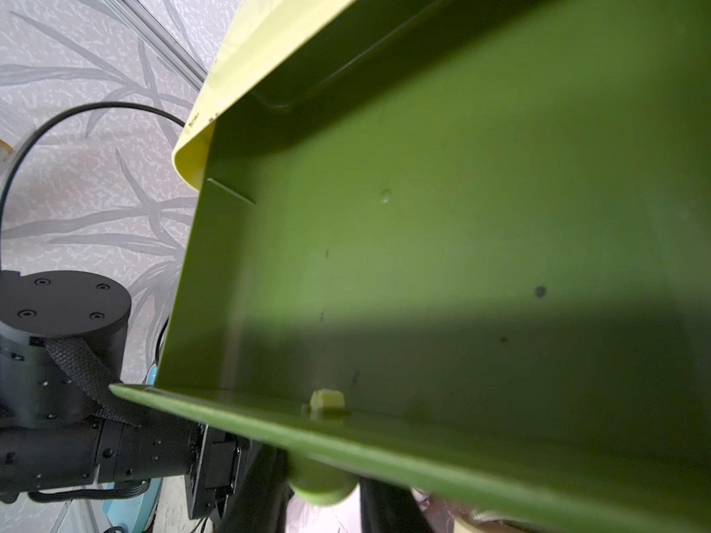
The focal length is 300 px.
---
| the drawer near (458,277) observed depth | 3.8 inches. |
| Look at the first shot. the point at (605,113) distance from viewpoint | 3.3 inches. |
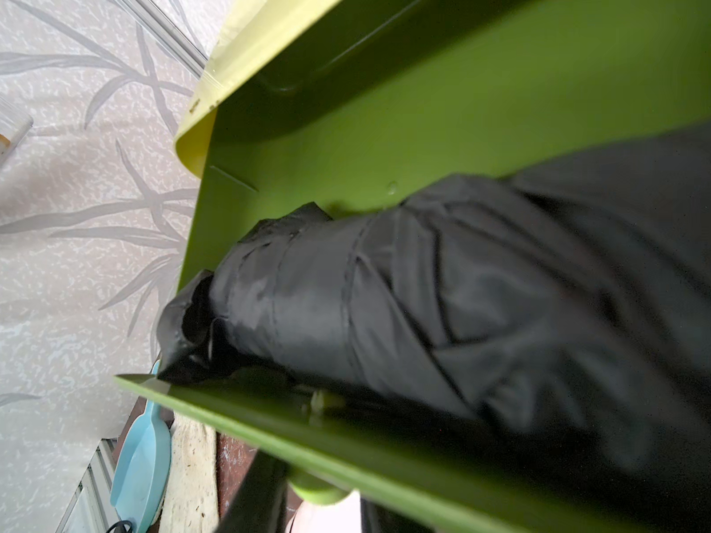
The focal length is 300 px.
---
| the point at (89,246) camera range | 19.8 inches. |
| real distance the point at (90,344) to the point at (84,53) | 19.5 inches. |
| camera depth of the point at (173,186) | 24.0 inches. |
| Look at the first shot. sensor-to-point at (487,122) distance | 4.0 inches. |
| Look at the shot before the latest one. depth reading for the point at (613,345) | 3.0 inches. |
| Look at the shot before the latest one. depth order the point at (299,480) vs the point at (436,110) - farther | The point at (436,110). |
